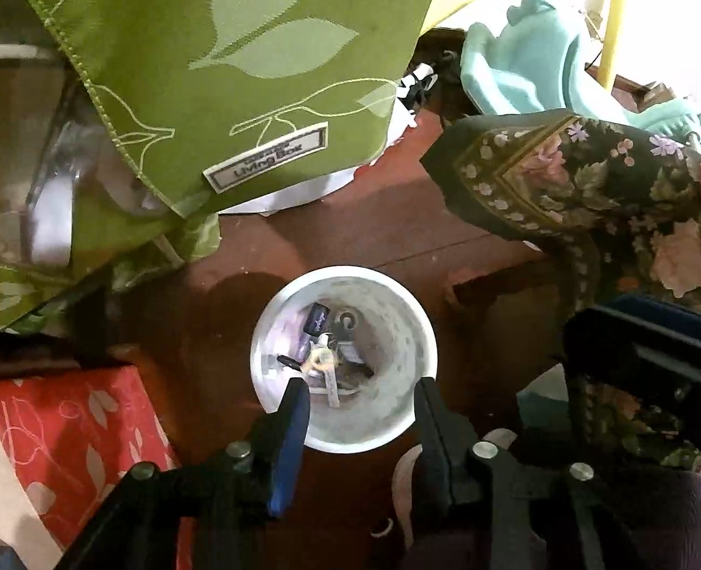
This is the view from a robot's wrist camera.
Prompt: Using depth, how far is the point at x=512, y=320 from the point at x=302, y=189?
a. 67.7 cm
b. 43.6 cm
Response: b

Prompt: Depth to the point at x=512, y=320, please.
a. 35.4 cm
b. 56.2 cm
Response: b

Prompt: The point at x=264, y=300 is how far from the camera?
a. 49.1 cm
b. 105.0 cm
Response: a

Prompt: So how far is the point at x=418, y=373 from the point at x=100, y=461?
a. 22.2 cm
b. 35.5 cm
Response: b

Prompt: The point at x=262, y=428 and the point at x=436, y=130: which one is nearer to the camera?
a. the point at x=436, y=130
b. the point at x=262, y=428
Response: b

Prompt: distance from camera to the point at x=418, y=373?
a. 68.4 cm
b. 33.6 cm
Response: b

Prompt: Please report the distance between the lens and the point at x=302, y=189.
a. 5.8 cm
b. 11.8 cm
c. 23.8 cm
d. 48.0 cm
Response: d

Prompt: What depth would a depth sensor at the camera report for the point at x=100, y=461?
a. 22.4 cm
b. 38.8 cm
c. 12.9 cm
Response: a

